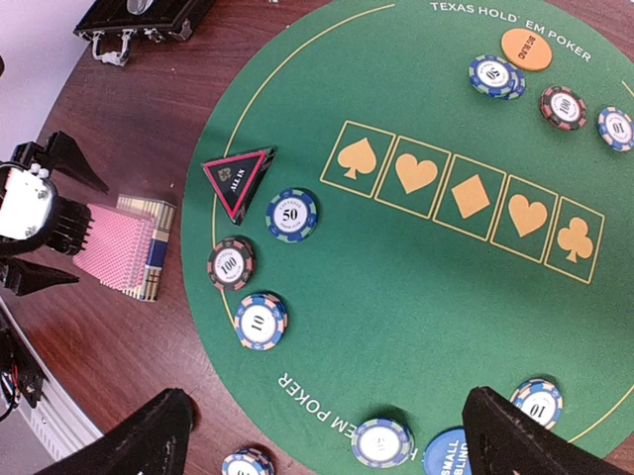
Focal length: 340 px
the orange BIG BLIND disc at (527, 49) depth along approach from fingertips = 0.215 metres
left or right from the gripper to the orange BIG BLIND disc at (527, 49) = Right
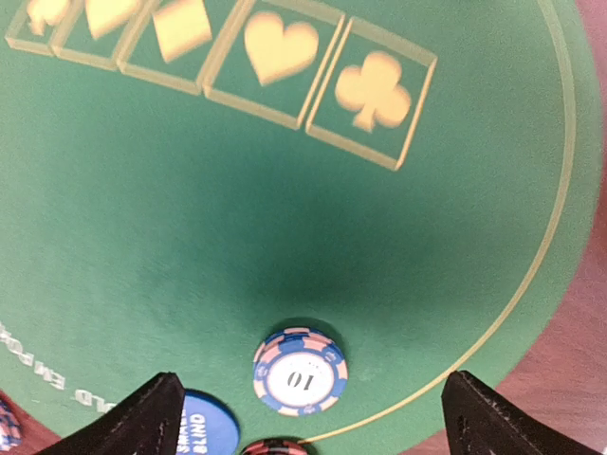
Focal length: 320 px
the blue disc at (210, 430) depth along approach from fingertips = 0.017 metres
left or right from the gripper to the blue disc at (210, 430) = Left
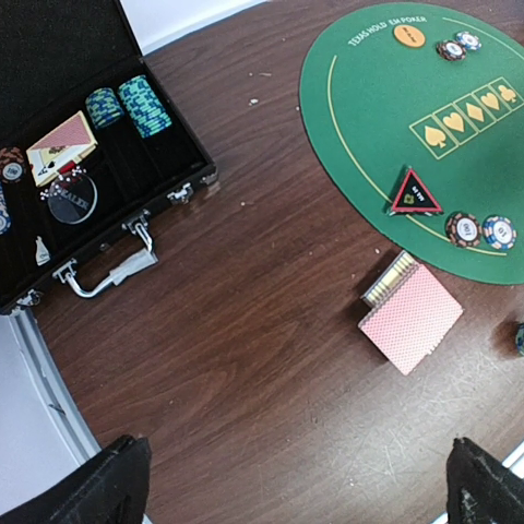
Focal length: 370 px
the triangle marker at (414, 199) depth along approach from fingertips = 0.325 metres
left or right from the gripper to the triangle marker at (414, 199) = Right
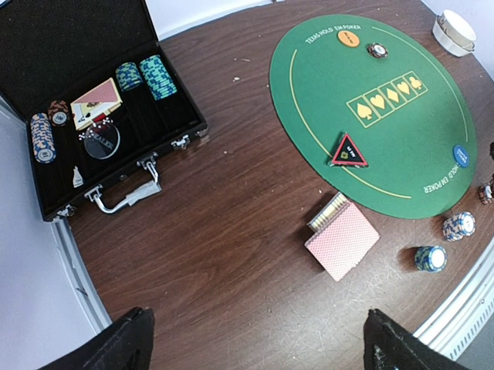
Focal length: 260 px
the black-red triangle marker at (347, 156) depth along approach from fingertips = 0.311 metres
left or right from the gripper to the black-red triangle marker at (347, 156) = Right
